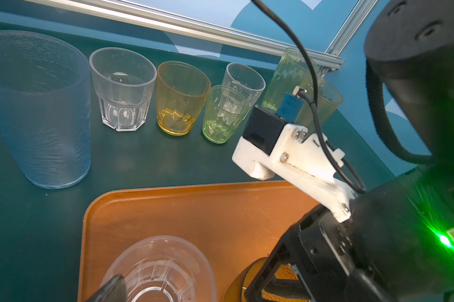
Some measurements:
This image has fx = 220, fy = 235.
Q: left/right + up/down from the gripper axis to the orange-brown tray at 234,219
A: To center the orange-brown tray at 234,219 on the tool axis, the gripper moves 1 millimetre right and 133 millimetres down.
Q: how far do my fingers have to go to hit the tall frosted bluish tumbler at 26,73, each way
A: 200 millimetres left, 61 millimetres up and 164 millimetres forward to get there.
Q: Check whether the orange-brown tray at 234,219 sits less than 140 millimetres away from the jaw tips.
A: no
